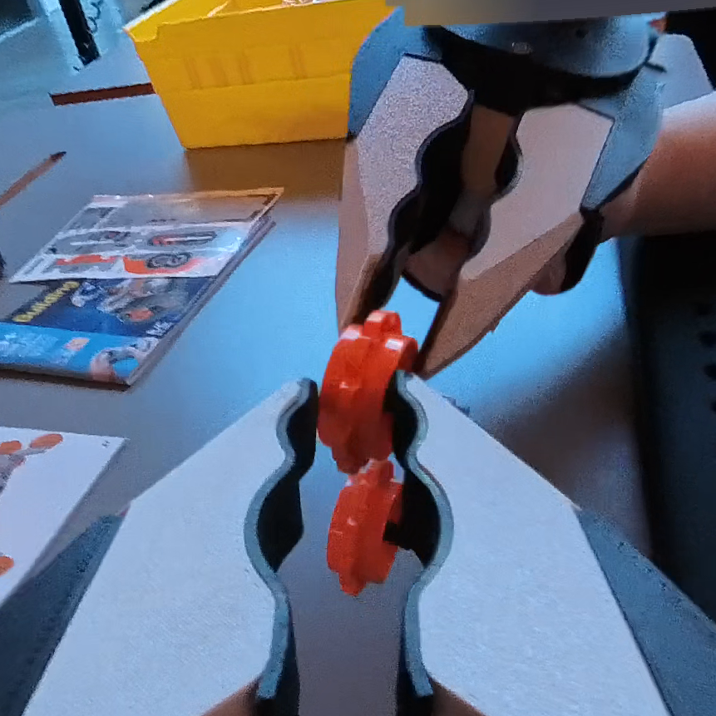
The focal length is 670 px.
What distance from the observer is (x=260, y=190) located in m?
0.537

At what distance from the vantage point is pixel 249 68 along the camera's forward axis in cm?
57.1

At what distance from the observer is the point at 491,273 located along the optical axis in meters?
0.172

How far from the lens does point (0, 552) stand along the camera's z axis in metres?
0.274

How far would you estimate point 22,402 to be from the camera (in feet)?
1.194

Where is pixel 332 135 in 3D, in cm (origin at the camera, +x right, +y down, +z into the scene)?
(-2.2, -18.1, 59.5)

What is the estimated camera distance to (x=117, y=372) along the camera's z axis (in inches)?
14.20

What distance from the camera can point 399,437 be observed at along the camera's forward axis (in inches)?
4.82

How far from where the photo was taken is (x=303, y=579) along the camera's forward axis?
241mm

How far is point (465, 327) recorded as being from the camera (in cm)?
16.9
